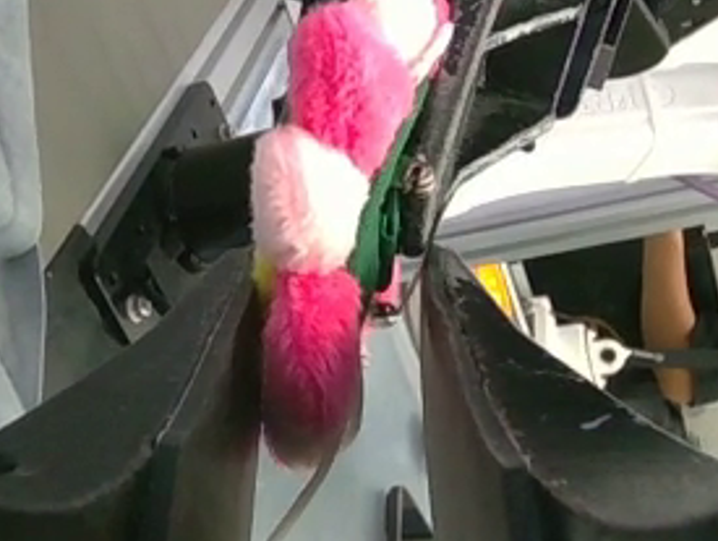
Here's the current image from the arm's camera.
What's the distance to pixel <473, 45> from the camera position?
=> 14.6 cm
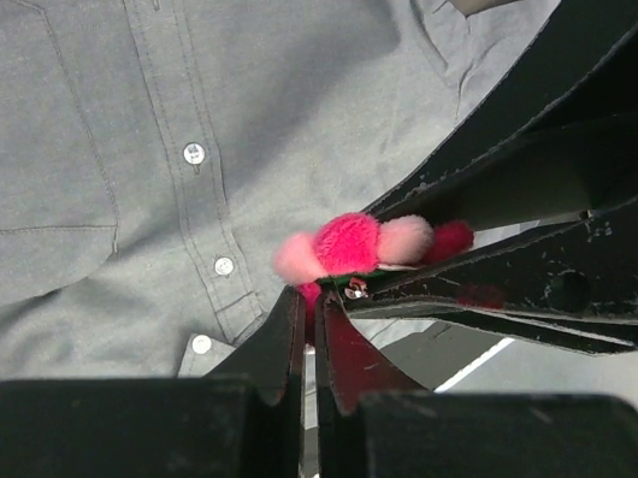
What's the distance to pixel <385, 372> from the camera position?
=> 8.2 cm
